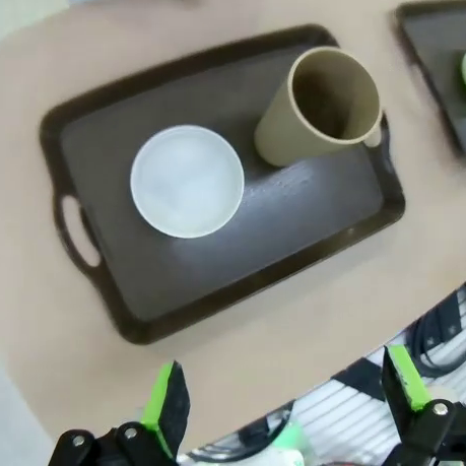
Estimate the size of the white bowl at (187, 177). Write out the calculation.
Physical span ≈ 12.8 cm
Opposite edges: (186, 125), (186, 238)
Span in the image = 238 - 125 = 113 px
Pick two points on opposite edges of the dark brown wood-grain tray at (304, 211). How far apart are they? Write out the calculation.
Physical span ≈ 29.7 cm
Opposite edges: (168, 63), (272, 284)
Span in the image = √((272 - 168)² + (284 - 63)²) = 244 px
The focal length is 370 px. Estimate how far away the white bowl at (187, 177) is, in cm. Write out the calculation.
Depth = focal length × physical span / span in the image = 370 × 12.8 / 113 = 41.9 cm
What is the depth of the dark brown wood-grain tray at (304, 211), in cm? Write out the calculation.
Depth = focal length × physical span / span in the image = 370 × 29.7 / 244 = 45.0 cm
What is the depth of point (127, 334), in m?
0.390
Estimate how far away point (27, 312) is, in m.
0.351
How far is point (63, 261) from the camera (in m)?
0.367
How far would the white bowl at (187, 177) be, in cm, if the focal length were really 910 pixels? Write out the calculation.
Depth = focal length × physical span / span in the image = 910 × 12.8 / 113 = 103.1 cm
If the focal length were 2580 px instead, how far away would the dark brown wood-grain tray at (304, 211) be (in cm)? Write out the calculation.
Depth = focal length × physical span / span in the image = 2580 × 29.7 / 244 = 314.0 cm
